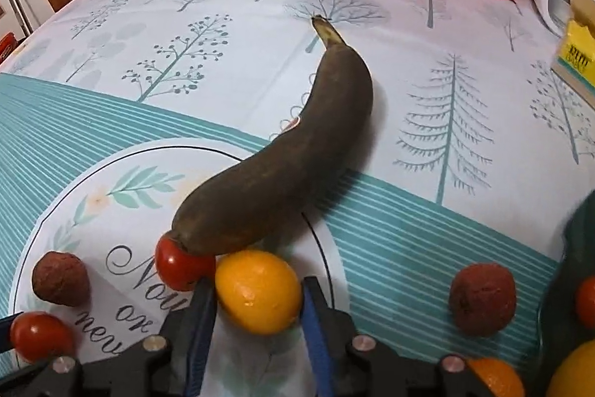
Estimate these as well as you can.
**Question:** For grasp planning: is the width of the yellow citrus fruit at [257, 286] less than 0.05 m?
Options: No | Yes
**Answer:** Yes

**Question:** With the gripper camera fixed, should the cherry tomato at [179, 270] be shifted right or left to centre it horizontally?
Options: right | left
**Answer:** right

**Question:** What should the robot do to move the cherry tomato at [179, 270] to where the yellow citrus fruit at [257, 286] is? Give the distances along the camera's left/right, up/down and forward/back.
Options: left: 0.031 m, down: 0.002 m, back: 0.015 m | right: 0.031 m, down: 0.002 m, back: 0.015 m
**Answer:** right: 0.031 m, down: 0.002 m, back: 0.015 m

